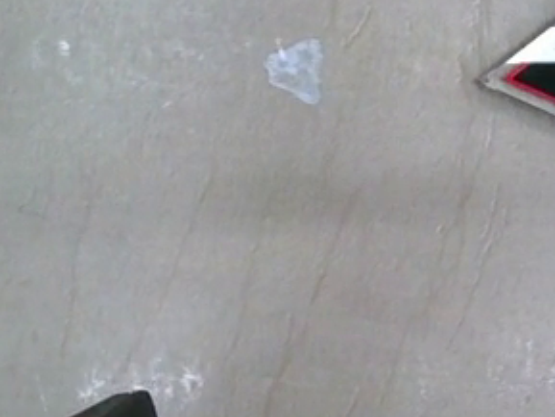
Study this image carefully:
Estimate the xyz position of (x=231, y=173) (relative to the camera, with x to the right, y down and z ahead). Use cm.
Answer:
(-1.2, -1.0, 24.5)

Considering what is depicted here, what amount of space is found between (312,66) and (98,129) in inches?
2.44

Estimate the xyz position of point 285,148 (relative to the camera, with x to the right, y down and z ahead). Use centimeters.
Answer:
(0.3, -1.7, 24.3)

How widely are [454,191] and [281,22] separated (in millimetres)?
68

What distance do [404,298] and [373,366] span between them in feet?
0.076

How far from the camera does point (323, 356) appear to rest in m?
0.252

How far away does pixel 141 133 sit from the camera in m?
0.246

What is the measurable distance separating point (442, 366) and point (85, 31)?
0.458 feet

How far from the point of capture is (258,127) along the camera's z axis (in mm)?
242

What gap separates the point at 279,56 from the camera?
0.782 ft

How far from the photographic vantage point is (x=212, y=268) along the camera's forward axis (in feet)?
0.821

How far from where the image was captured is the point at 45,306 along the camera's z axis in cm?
25.7

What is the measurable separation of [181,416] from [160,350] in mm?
22

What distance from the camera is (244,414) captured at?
25.7cm

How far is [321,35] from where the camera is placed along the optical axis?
0.775 feet

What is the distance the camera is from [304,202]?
0.803ft

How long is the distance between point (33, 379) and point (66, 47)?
3.84 inches

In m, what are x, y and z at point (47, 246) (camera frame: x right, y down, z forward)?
(-0.065, 0.012, 0.253)
